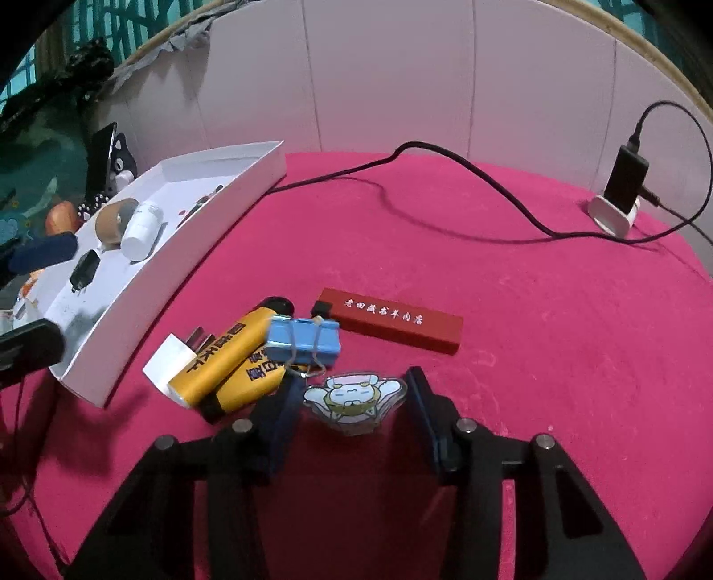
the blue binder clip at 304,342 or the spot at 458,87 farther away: the spot at 458,87
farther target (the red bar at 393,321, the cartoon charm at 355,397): the red bar
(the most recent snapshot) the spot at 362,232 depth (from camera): 8.0 inches
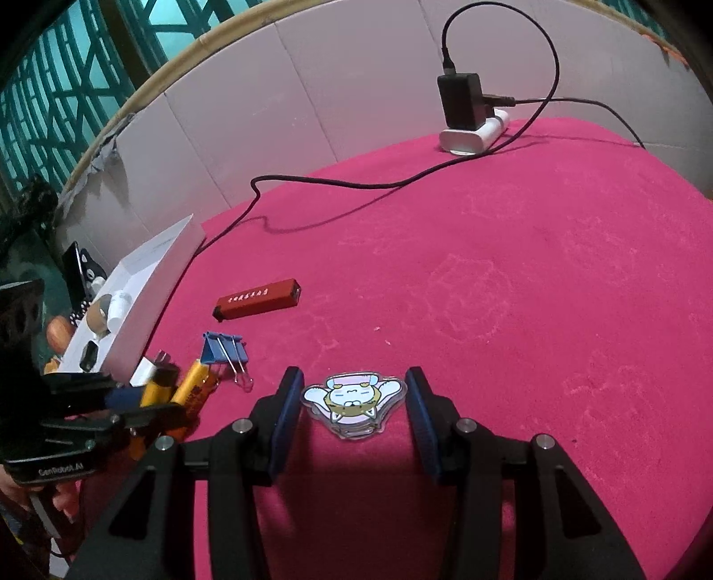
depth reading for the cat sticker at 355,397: 4.3 inches
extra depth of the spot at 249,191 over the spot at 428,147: 3.5 inches
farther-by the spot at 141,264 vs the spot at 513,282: 10.1 inches
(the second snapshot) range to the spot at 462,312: 5.6 inches
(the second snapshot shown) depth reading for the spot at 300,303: 7.6 inches
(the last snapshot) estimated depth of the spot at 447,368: 4.9 inches
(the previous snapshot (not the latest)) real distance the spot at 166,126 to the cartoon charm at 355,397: 20.6 inches
